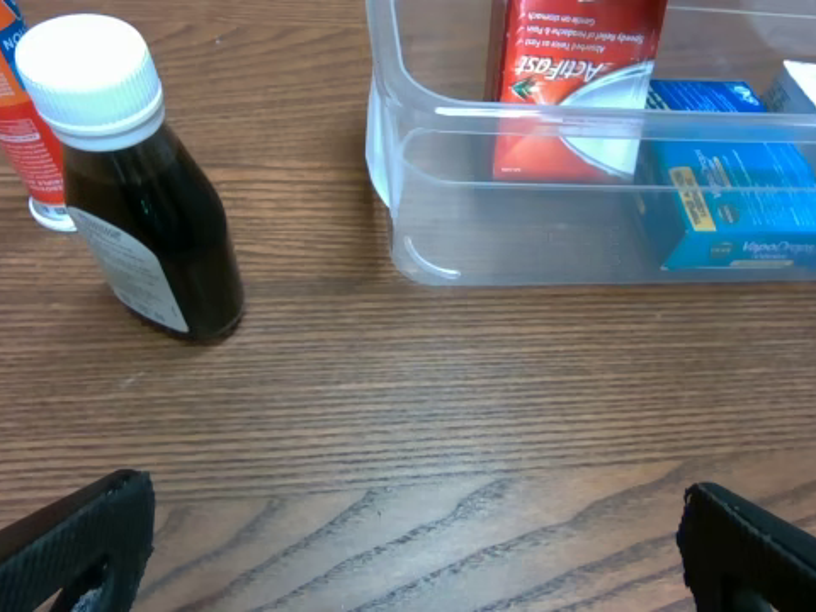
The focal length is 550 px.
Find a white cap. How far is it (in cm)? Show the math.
Position in the image: (85, 68)
Endpoints: (35, 104), (150, 58)
Size in the image = sqrt((150 - 35)^2 + (104 - 58)^2) = 124 px
True size ≈ 2.9 cm
Distance = focal length * true size / size in the image = 550 * 2.9 / 124 = 12.9 cm
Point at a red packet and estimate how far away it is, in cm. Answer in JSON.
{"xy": [577, 53], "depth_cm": 23.7}
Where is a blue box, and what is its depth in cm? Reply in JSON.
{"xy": [716, 226], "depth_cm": 22.4}
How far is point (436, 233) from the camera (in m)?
0.21
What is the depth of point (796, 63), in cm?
28.9
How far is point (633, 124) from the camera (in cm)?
17.9
